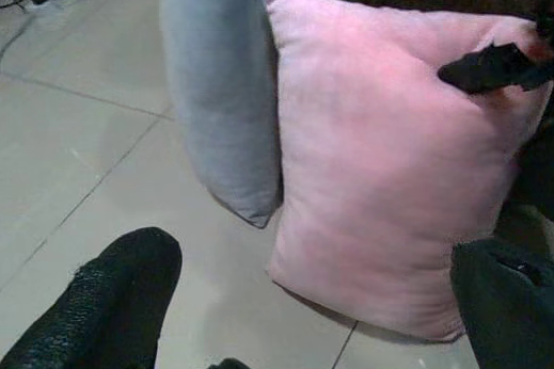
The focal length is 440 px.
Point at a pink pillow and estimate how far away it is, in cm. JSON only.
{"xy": [398, 165], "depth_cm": 39.2}
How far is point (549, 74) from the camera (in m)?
0.304
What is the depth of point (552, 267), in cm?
7.9
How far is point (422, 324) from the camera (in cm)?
49.6
